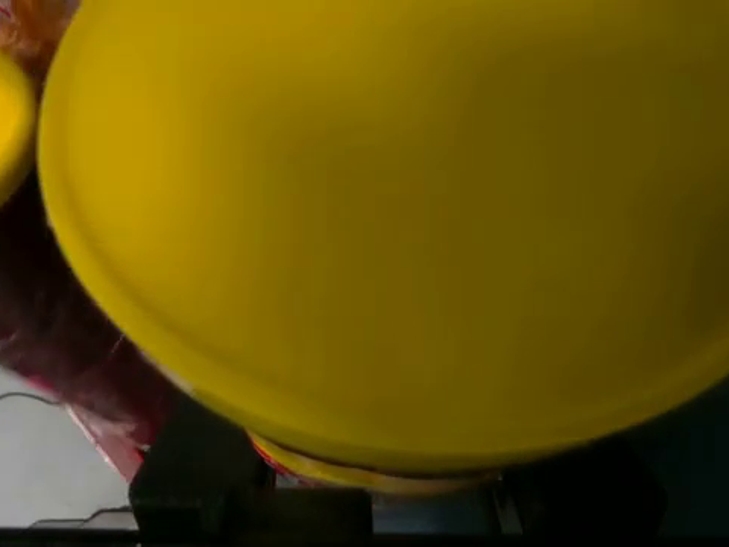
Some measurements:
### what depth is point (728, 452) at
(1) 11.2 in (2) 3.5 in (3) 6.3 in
(1) 11.2 in

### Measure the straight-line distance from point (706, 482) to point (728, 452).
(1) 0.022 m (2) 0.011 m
(1) 0.022 m

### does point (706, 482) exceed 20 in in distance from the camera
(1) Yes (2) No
(2) No

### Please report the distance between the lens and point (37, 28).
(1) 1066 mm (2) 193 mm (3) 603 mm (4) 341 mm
(4) 341 mm

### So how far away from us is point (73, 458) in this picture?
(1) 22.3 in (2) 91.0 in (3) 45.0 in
(3) 45.0 in

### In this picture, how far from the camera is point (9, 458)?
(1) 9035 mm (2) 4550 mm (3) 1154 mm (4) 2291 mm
(3) 1154 mm

